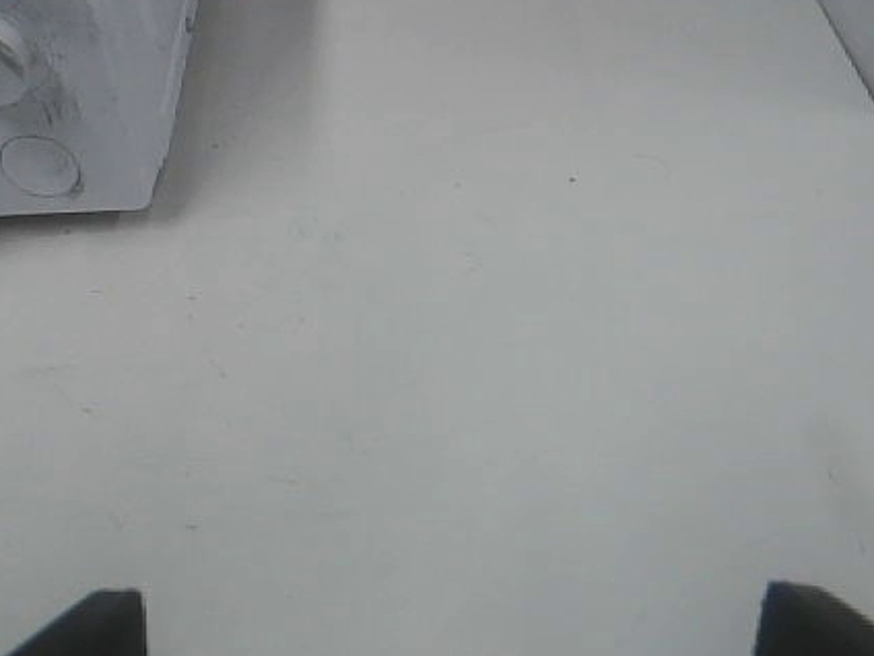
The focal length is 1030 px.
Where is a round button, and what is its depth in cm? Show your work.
Location: (40, 166)
Edges: (1, 167), (77, 167)
Span in the image = 77 − 1 = 76 px
True span ≈ 3.5 cm
Distance from the camera = focal length × true span ÷ span in the image = 1030 × 3.5 ÷ 76 = 47.4 cm
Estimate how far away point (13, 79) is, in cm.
43.7
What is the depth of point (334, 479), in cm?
42.8
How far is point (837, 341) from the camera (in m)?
0.48
